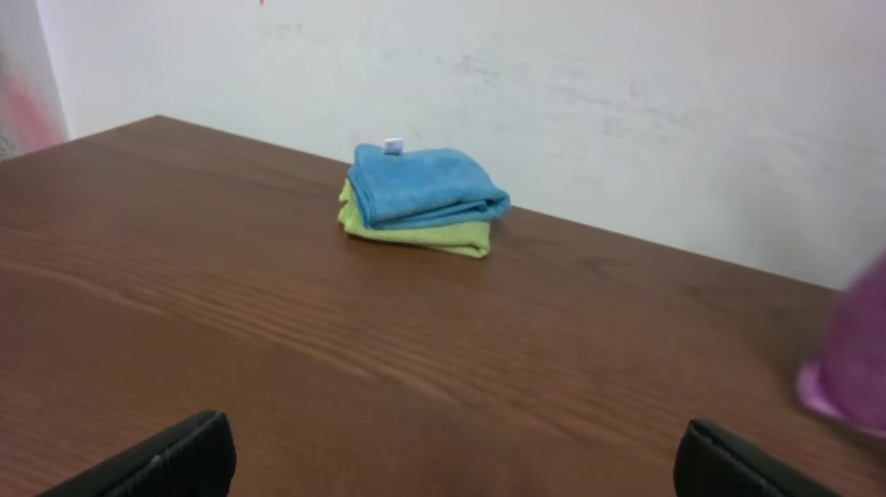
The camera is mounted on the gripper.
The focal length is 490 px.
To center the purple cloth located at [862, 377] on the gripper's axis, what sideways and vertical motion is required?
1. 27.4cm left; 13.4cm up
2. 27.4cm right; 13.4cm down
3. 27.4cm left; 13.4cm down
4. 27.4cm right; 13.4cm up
2. 27.4cm right; 13.4cm down
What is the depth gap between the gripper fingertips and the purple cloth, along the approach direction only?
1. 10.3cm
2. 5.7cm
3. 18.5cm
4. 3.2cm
3. 18.5cm
